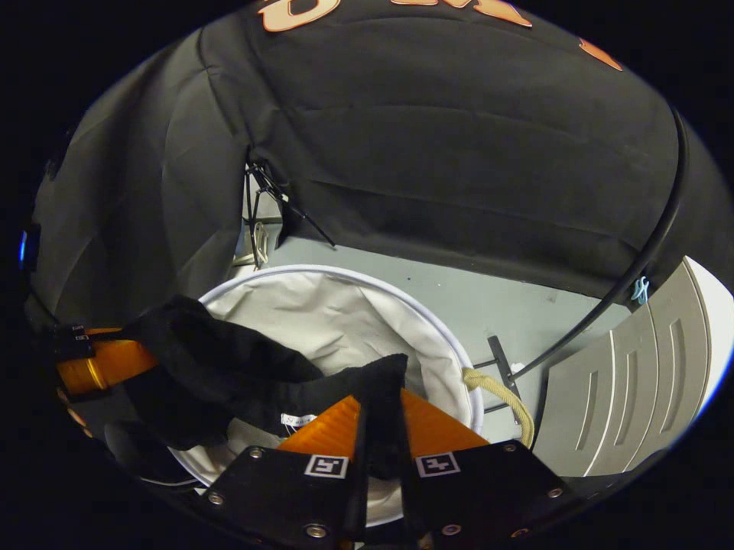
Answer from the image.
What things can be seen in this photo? Gripper, black cloth, round basket, dark curtain, floor, grey slotted panel
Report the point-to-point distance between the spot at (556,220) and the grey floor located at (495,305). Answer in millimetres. 394 mm
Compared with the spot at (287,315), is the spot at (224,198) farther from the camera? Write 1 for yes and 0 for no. 1
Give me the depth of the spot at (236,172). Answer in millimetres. 723 mm
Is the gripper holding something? Yes, it is holding a piece of black cloth.
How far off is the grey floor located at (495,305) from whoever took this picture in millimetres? 758 mm
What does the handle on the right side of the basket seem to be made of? It seems to be made of tan rope.
